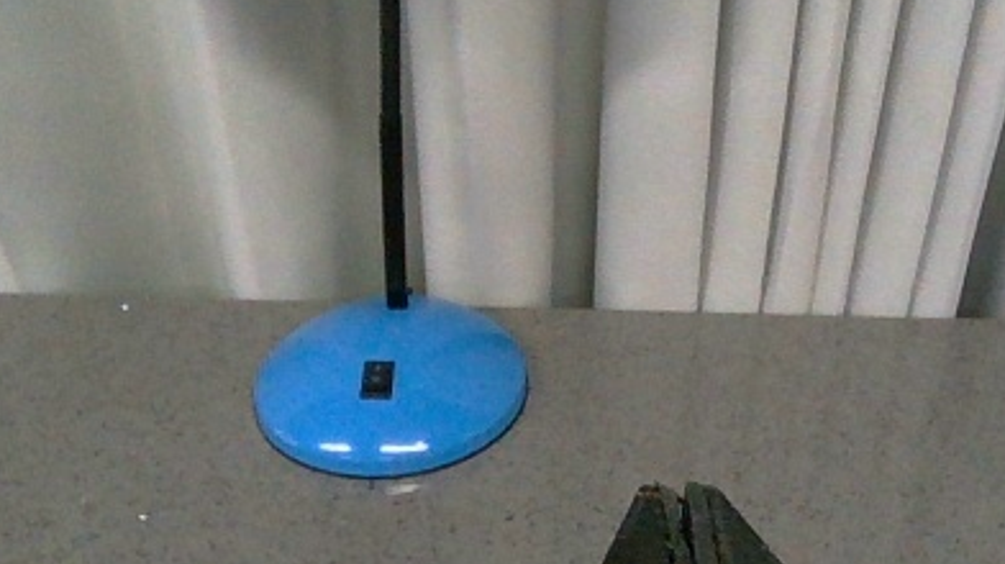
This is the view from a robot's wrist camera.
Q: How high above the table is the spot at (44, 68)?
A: around 141 millimetres
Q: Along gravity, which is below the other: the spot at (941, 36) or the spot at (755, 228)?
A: the spot at (755, 228)
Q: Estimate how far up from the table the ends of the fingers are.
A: around 250 millimetres
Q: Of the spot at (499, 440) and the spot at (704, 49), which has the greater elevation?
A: the spot at (704, 49)
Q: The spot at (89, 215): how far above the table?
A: around 43 millimetres
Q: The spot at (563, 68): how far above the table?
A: around 146 millimetres
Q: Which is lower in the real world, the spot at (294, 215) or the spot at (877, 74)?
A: the spot at (294, 215)
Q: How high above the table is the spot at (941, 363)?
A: around 0 millimetres
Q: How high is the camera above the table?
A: around 319 millimetres
